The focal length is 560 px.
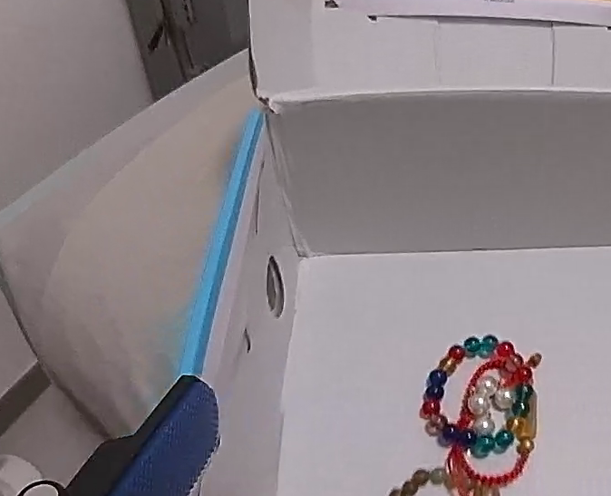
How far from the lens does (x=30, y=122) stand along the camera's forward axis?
2.720 feet

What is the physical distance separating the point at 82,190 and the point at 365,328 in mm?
306

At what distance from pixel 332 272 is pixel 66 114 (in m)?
0.710

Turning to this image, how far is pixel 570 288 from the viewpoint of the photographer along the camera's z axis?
0.320 metres

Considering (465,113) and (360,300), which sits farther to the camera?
(360,300)

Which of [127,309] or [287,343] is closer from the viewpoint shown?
[287,343]

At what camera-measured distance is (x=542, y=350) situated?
295mm

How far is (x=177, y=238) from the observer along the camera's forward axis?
406 mm

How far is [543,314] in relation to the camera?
0.312 metres

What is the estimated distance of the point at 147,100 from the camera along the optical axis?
98.1cm

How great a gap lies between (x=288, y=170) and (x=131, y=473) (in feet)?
0.832

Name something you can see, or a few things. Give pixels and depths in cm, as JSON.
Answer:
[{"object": "white cardboard box", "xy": [534, 170], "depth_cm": 30.2}]

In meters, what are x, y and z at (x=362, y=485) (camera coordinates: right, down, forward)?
(0.024, 0.119, 0.263)

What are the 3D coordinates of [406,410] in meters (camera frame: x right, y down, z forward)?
(0.051, 0.087, 0.287)

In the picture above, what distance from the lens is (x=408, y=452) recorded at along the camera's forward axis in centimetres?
27.0

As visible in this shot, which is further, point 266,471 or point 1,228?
point 1,228

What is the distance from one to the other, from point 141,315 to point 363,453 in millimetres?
185

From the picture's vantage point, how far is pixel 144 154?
0.484 m
